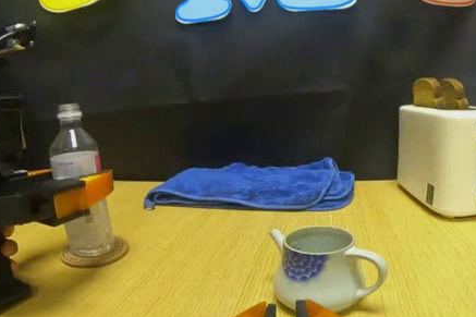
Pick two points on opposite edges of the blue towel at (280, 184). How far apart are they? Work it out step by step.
Real size ≈ 33.5 cm
Opposite edges: (163, 184), (354, 184)
Size in pixels = 354 - 163 = 191 px
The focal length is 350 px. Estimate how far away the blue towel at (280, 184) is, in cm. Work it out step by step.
Distance = focal length * real size / size in pixels = 350 * 33.5 / 191 = 61.4 cm
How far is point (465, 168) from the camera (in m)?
0.418
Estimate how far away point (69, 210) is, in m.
0.268
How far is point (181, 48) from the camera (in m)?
0.633
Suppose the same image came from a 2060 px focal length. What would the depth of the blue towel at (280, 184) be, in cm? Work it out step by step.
Distance = focal length * real size / size in pixels = 2060 * 33.5 / 191 = 361.3 cm
